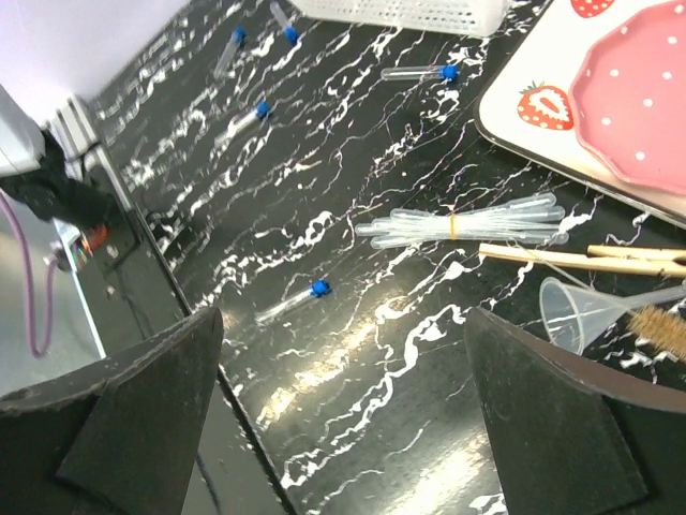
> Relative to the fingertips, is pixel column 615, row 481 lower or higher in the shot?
Lower.
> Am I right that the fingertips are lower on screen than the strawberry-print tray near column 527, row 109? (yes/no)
Yes.
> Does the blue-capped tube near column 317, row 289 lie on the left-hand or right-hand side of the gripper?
Left.
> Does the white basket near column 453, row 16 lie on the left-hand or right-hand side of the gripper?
Right.
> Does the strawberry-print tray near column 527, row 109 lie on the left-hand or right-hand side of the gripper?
Right.
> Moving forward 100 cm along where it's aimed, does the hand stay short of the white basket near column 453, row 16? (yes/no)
No.
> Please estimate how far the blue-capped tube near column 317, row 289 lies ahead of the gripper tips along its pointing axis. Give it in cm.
Roughly 17.6 cm.
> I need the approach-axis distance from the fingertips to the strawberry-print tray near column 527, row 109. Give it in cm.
Roughly 29.7 cm.
